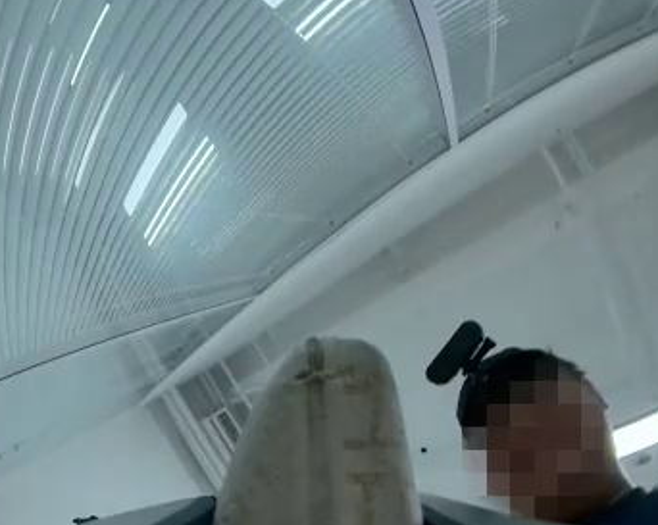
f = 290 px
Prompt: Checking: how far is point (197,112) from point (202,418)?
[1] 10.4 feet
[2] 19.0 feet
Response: [1] 10.4 feet

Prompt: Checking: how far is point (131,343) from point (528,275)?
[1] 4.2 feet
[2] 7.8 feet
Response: [2] 7.8 feet

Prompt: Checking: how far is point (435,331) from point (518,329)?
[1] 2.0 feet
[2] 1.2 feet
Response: [1] 2.0 feet

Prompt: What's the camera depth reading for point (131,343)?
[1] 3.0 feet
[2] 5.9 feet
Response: [1] 3.0 feet

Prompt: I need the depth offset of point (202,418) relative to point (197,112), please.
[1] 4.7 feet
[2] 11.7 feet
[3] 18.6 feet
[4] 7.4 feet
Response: [4] 7.4 feet

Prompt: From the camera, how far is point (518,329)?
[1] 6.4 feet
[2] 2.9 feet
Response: [1] 6.4 feet

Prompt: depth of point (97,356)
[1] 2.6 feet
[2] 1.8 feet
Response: [1] 2.6 feet

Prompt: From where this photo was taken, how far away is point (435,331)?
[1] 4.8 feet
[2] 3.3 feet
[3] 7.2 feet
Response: [3] 7.2 feet

